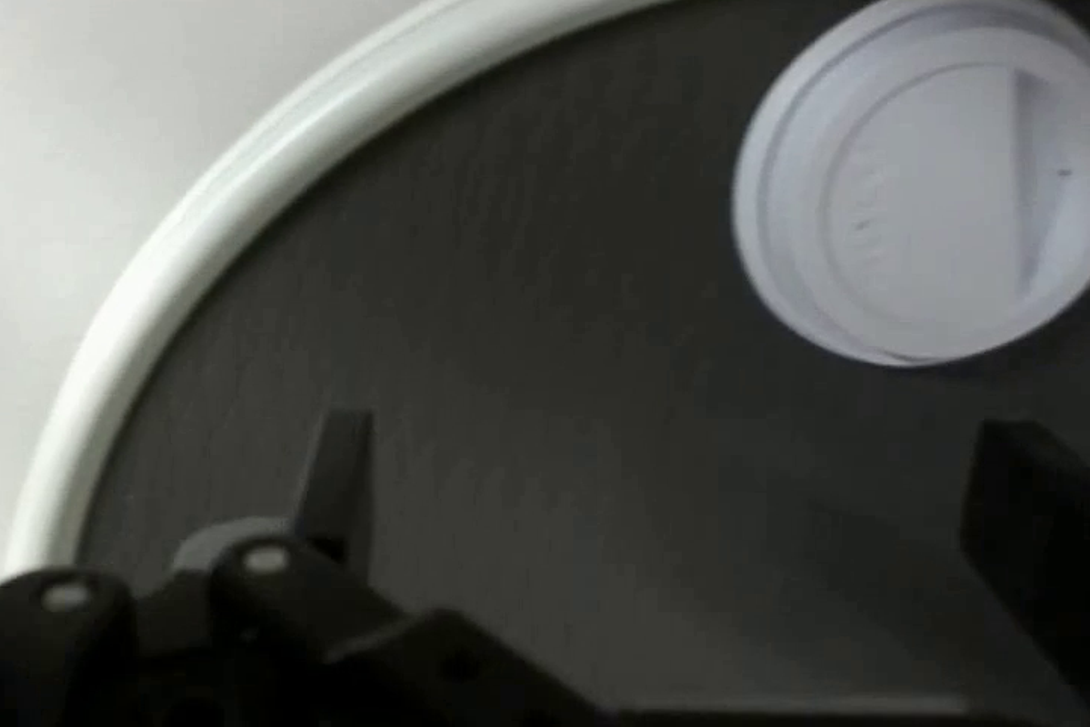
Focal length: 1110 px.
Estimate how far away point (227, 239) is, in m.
0.264
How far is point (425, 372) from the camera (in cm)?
28.0
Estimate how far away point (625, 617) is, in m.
0.308
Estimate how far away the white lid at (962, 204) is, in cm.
25.6
